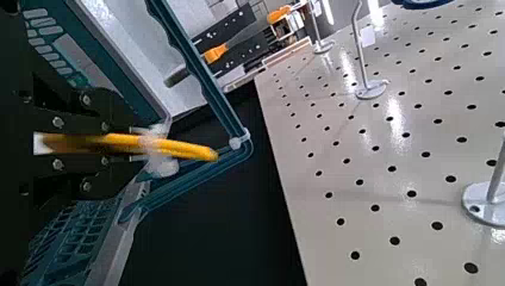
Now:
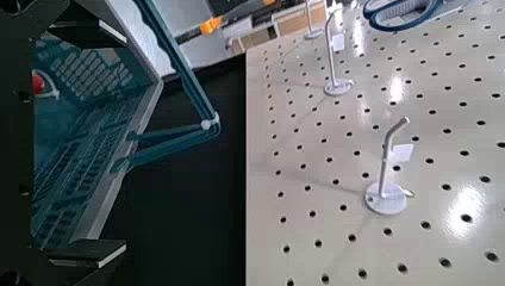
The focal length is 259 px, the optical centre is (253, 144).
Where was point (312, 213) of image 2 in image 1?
[395, 240]
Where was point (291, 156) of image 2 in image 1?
[339, 173]
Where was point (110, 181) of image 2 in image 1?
[120, 234]
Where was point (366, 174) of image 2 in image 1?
[451, 178]
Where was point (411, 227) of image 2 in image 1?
out of view
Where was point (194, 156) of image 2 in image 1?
[216, 195]
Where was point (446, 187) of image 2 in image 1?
out of view
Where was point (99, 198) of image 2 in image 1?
[106, 259]
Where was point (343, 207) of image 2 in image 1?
[437, 225]
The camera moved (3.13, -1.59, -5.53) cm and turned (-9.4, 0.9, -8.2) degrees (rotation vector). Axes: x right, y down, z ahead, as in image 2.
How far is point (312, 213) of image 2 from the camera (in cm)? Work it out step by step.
Match in image 1: (395, 240)
Lens distortion: small
Without the rotation = (395, 240) rotated by (9.4, -0.9, 8.2) degrees = (372, 211)
Shift in x = 372 - 312 = 60 px
Pixels from centre = 372 - 253 = 119 px
Depth = (focal length · move right - pixels from centre · move ahead) / shift = (259 · 3.13 - 119 · (-5.53)) / 60 = (810.67 - (-658.07)) / 60 = 1468.74 / 60 = 24.5 cm
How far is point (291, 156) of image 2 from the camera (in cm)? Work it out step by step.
Match in image 1: (339, 173)
Lens distortion: small
Without the rotation = (339, 173) rotated by (9.4, -0.9, 8.2) degrees = (332, 142)
Shift in x = 332 - 291 = 41 px
Pixels from centre = 332 - 253 = 79 px
Depth = (focal length · move right - pixels from centre · move ahead) / shift = (259 · 3.13 - 79 · (-5.53)) / 41 = (810.67 - (-436.87)) / 41 = 1247.54 / 41 = 30.4 cm
